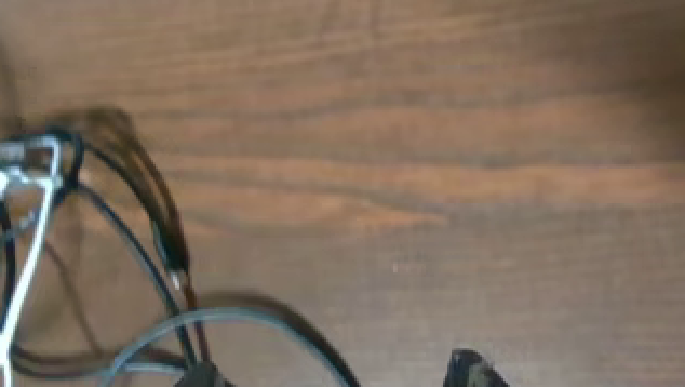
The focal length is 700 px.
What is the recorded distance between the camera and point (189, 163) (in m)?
0.334

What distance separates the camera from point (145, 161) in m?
0.343

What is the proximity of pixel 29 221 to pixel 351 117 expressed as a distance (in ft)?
0.594

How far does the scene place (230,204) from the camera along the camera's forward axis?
322mm

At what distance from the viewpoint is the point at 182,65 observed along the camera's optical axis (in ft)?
1.135

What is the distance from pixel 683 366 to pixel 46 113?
0.321m

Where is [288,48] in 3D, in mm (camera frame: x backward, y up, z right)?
(-327, 68, -26)

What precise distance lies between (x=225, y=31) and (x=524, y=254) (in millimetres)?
177

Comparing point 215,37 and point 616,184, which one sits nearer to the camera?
point 616,184

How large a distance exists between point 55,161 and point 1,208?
42mm

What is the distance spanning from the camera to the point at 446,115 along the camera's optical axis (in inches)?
11.64

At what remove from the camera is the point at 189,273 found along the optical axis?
0.323 meters

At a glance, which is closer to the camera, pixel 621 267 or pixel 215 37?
pixel 621 267

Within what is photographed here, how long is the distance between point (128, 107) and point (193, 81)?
39 millimetres

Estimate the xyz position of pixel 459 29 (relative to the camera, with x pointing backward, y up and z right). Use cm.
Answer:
(-30.1, 7.0, 5.0)

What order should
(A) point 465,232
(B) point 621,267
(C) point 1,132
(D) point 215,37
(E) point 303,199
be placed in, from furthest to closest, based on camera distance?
(C) point 1,132, (D) point 215,37, (E) point 303,199, (A) point 465,232, (B) point 621,267

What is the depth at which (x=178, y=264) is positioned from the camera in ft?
1.054

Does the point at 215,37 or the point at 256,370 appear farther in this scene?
the point at 215,37

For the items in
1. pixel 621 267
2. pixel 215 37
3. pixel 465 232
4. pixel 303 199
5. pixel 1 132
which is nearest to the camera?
pixel 621 267

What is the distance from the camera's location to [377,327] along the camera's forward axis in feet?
0.950

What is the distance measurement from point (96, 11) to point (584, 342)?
0.956ft

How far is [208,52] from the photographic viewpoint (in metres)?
0.342

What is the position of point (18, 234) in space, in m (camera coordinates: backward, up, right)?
(-0.360, -0.021, -0.170)
